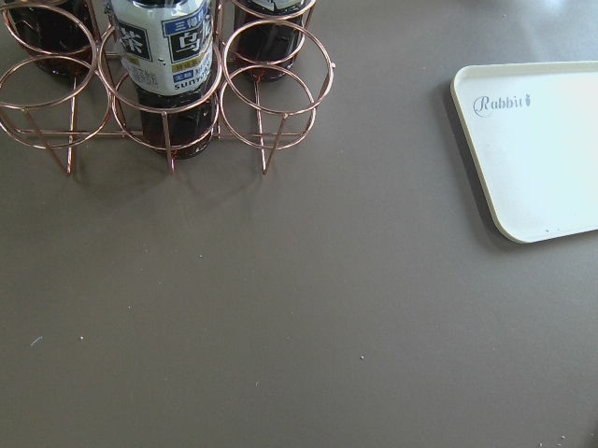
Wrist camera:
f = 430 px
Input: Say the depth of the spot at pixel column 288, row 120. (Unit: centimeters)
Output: 45.6 centimeters.
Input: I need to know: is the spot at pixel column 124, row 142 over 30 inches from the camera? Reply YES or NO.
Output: NO.
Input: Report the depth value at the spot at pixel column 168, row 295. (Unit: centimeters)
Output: 38.0 centimeters.
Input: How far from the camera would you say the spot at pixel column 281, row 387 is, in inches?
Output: 15.0 inches.
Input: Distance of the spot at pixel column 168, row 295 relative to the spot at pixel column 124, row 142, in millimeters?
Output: 152 millimeters.
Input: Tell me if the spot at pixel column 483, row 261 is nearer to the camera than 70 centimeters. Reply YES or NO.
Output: YES.
